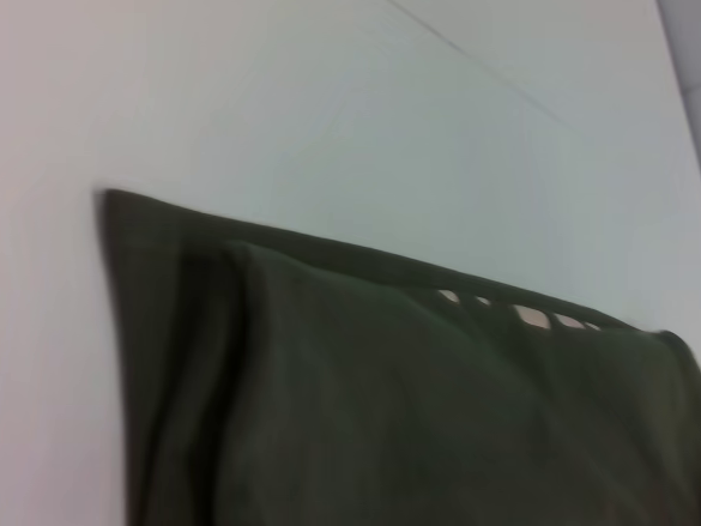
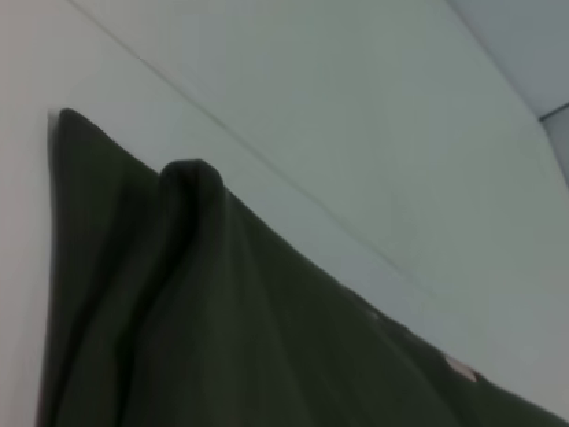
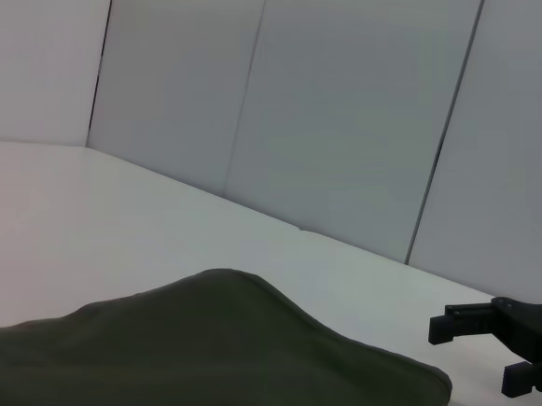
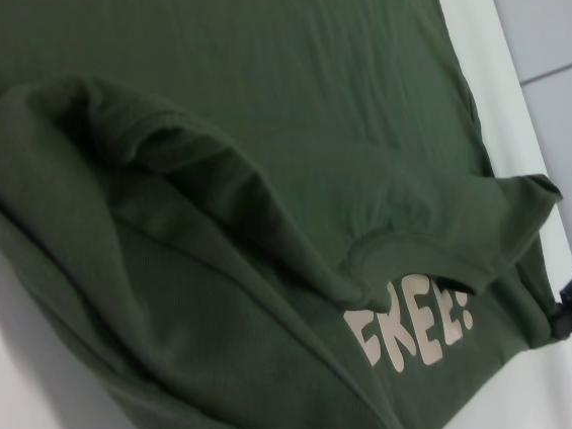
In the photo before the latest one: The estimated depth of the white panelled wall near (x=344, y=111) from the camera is 92.5 centimetres.
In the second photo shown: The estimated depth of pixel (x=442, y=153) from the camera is 70.5 centimetres.
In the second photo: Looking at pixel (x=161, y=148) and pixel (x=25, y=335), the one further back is pixel (x=161, y=148).
